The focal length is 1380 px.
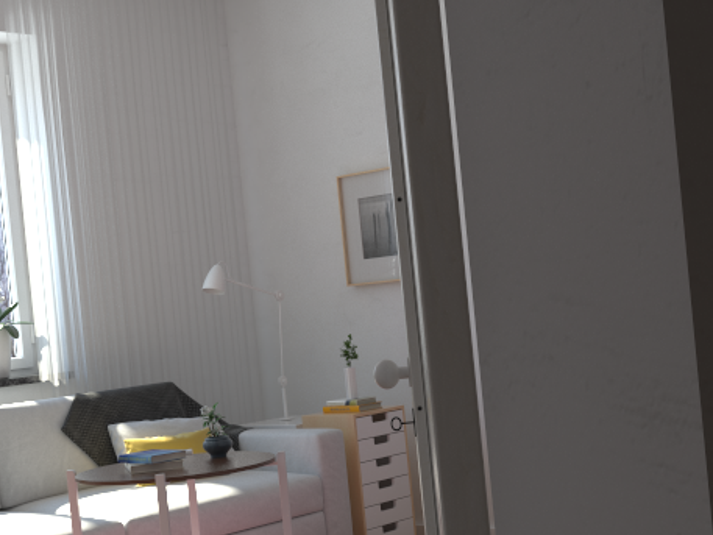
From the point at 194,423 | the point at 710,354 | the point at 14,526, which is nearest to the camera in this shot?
the point at 710,354

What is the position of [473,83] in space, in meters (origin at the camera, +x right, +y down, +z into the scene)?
(0.05, -0.08, 0.59)

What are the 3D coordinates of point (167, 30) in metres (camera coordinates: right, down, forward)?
(-0.91, -1.14, 6.64)

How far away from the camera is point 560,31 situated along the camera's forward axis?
563mm

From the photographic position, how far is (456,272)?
1.96 ft

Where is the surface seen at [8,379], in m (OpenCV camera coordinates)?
(-1.49, 0.48, 5.83)

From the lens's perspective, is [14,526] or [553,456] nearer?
[553,456]

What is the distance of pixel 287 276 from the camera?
6.88 metres

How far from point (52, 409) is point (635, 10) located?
5295 mm

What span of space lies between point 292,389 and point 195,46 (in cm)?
176

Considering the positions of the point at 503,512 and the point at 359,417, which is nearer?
the point at 503,512

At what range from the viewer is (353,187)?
257 inches

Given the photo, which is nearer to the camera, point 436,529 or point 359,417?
point 436,529

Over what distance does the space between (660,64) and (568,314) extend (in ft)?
0.34

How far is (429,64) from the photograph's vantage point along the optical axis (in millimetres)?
600

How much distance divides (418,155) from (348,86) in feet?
19.8

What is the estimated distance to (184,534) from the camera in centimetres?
504

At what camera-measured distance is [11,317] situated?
6.22 meters

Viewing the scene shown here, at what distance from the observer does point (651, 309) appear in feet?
1.78

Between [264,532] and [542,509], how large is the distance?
4894 millimetres

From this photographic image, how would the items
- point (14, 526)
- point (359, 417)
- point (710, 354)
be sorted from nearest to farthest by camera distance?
point (710, 354) < point (14, 526) < point (359, 417)

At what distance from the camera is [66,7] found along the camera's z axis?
6184 millimetres

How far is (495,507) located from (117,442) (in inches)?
206
